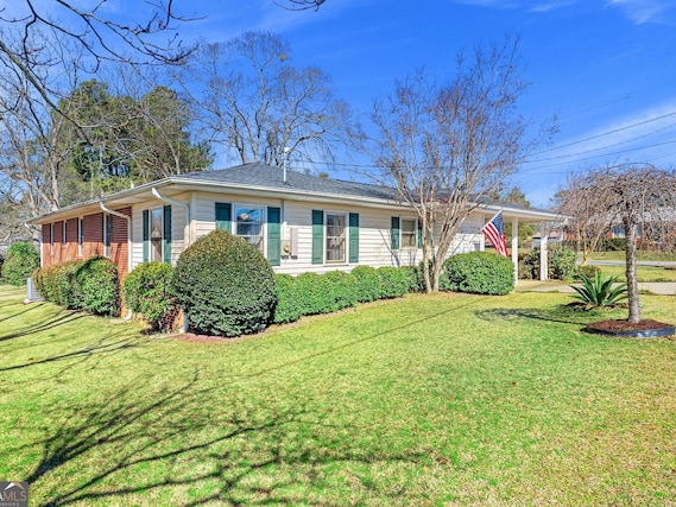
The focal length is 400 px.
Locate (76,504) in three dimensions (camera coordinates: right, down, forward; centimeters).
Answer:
(-164, 157, 252)

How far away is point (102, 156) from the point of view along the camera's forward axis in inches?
832

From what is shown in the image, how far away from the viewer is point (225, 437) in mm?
3349

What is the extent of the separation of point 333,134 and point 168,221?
18.7 metres

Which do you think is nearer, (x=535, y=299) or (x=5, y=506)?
(x=5, y=506)

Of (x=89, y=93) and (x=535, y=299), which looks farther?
(x=89, y=93)

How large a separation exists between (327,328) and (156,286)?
3.41 metres

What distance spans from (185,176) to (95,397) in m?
4.65

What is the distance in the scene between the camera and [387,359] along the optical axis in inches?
222

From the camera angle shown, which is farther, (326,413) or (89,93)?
(89,93)

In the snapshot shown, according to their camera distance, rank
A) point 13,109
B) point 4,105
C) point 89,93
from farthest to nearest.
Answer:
point 89,93 > point 13,109 > point 4,105

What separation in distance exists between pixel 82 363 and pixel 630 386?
272 inches

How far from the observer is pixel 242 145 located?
2688 cm

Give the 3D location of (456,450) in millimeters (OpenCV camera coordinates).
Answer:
(888, 1477, 3044)

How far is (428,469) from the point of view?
9.19 ft

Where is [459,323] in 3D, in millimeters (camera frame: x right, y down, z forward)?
(2344, 1359, 7877)

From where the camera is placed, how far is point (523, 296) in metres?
11.7

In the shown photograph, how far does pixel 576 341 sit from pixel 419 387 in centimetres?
324

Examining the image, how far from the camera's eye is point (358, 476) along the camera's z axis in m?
2.74

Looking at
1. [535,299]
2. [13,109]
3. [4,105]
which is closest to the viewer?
[4,105]

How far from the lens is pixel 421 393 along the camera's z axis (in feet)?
13.9

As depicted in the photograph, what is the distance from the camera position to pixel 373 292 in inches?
421

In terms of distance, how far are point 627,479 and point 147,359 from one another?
19.0 ft
